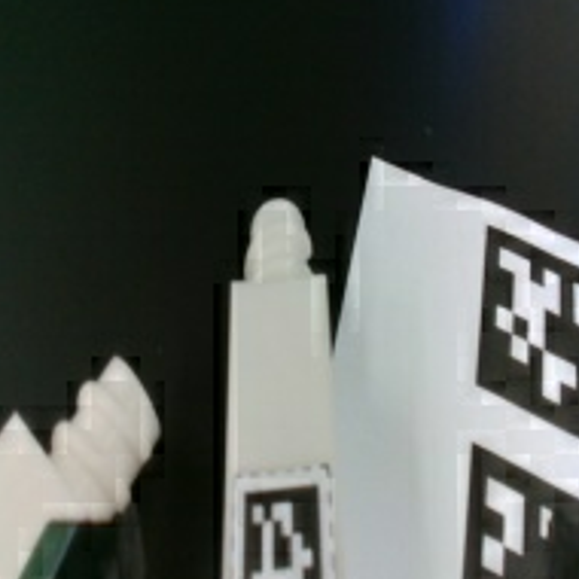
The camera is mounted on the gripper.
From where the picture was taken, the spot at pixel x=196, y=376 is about 175 mm away.
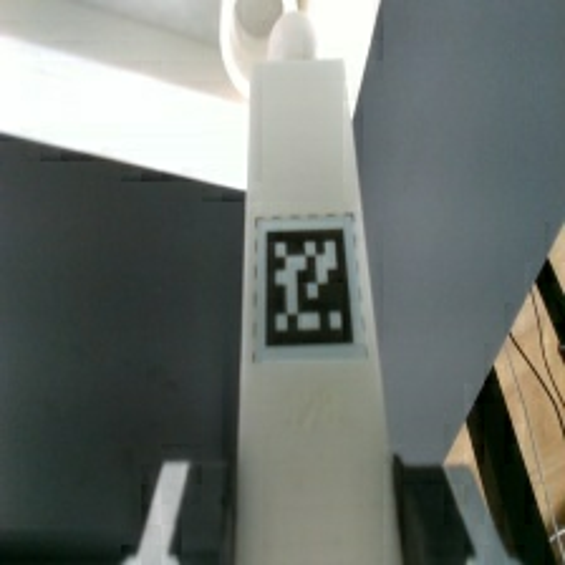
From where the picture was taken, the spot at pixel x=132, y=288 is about 254 mm away.
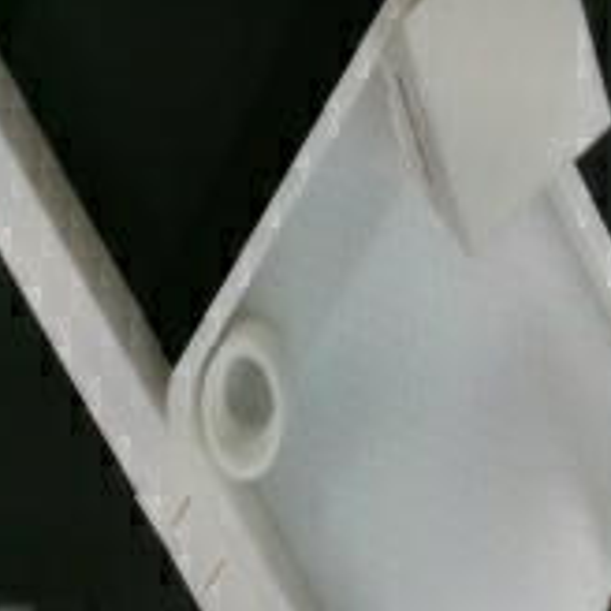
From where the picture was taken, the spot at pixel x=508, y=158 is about 118 mm away.
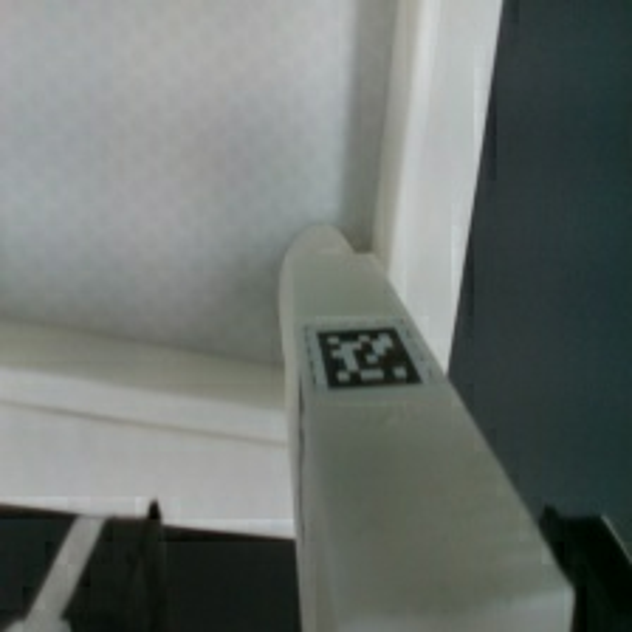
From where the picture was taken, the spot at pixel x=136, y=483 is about 159 mm away.
